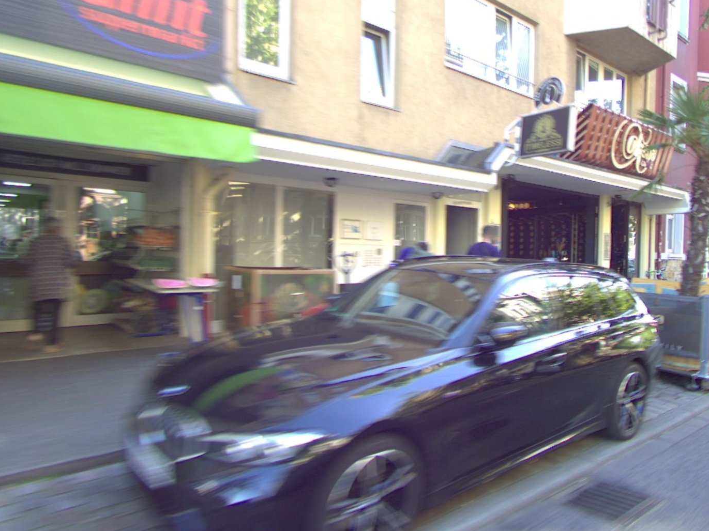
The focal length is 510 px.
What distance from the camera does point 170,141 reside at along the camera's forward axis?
4397 millimetres

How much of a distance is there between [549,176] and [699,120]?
5265mm

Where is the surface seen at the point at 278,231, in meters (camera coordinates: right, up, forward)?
(-1.14, 0.49, 7.84)

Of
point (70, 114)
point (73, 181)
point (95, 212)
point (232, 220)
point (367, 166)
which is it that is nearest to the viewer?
point (70, 114)

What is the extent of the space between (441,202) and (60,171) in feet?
20.6

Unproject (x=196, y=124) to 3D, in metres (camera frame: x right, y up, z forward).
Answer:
(-1.37, 1.18, 4.55)

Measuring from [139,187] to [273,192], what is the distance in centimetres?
223

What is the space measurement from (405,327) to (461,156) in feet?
18.1

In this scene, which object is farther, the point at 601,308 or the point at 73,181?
the point at 73,181

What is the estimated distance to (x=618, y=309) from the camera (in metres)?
4.21

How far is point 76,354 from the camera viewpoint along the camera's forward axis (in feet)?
19.5

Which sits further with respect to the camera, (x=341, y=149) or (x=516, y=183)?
(x=516, y=183)

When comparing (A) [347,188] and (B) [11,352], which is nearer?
(B) [11,352]

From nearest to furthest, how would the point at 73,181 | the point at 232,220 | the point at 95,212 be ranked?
1. the point at 73,181
2. the point at 232,220
3. the point at 95,212

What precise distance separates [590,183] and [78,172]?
10650 millimetres

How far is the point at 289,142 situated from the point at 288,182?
155 cm

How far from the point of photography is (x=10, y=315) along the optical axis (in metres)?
7.26

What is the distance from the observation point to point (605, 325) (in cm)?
409

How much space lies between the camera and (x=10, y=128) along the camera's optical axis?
375cm

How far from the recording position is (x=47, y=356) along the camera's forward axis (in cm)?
595

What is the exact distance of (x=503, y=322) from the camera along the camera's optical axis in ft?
13.6

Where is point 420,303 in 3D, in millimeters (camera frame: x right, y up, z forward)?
(616, -338, 4755)

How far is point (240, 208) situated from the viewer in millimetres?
9047
